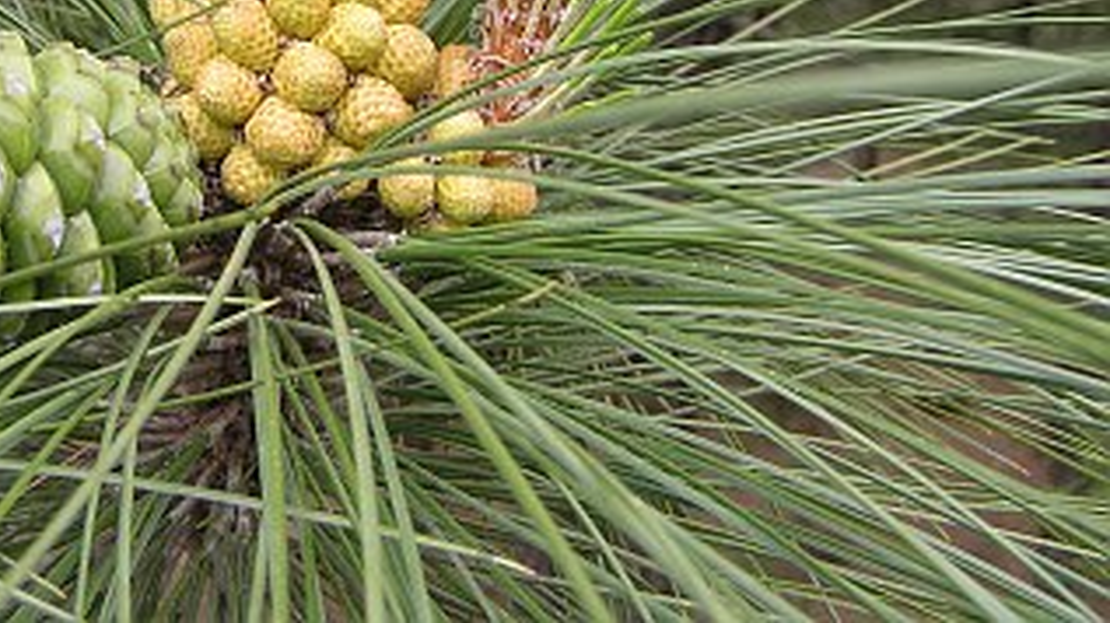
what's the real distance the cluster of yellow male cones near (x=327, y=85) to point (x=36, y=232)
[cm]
7.7cm
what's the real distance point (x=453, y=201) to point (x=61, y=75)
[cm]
8.4cm
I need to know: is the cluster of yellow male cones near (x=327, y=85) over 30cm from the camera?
yes
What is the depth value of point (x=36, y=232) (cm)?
52.2cm
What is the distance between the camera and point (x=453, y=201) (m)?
0.561m
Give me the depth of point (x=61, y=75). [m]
0.543m
